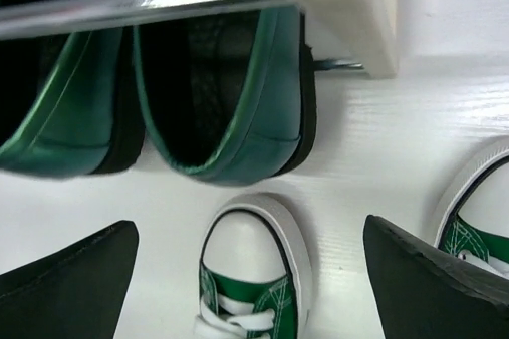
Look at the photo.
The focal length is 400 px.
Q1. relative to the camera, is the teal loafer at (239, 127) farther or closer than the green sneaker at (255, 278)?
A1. Closer.

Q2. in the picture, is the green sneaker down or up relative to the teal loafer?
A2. Down.

